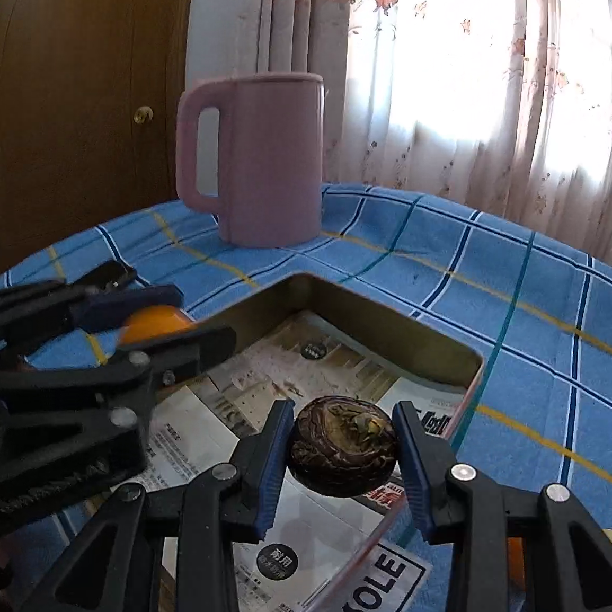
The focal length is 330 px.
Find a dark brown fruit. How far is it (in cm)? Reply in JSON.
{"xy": [343, 445], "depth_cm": 9.6}
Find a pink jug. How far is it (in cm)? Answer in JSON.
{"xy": [267, 203], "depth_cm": 35.3}
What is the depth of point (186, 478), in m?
0.145
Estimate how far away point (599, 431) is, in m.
0.177
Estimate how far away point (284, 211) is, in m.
0.364
